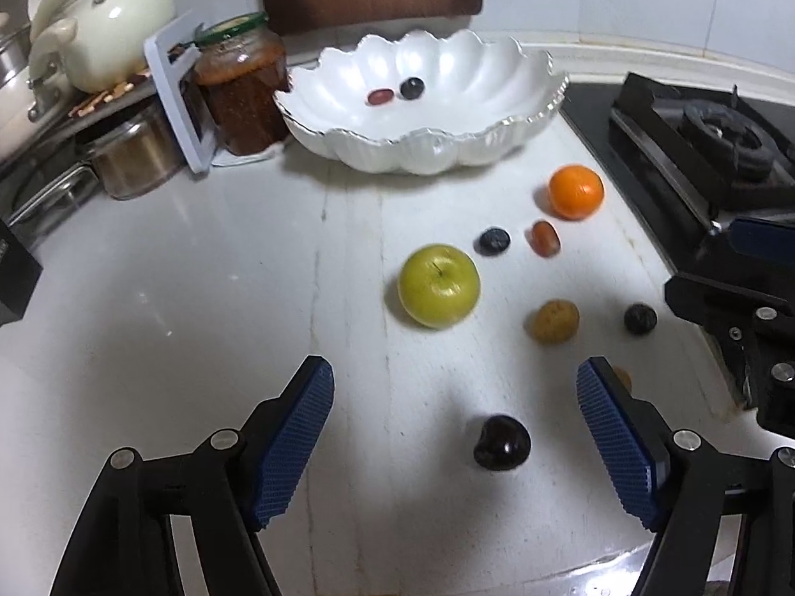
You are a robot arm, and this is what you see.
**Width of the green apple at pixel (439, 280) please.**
Approximately 0.046 metres.

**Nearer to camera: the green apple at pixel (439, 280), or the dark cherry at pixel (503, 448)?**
Closer: the dark cherry

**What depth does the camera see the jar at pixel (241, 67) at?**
The jar at pixel (241, 67) sits about 0.308 metres away.

